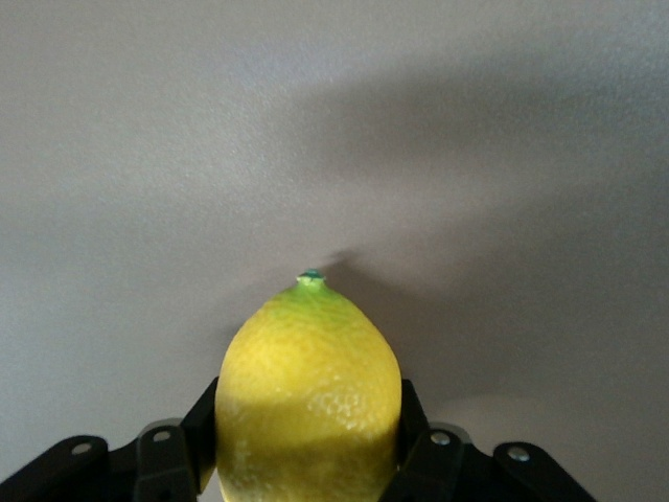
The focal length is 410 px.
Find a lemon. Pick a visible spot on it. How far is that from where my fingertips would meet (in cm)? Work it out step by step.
Where the fingertips would meet: at (312, 408), depth ≈ 16.4 cm
Lemon: at (309, 387), depth ≈ 11.2 cm
Forward = object depth - fingertip depth = 11.2 - 16.4 = -5.2 cm
Right of the fingertips ≈ 0.3 cm
Down from the fingertips ≈ -2.6 cm
Distance = sqrt(forward^2 + right^2 + down^2) = sqrt((-5.2)^2 + 0.3^2 + (-2.6)^2) = 5.8 cm
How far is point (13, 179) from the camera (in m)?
0.17
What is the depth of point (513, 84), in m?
0.13
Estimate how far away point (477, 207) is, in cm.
14.4
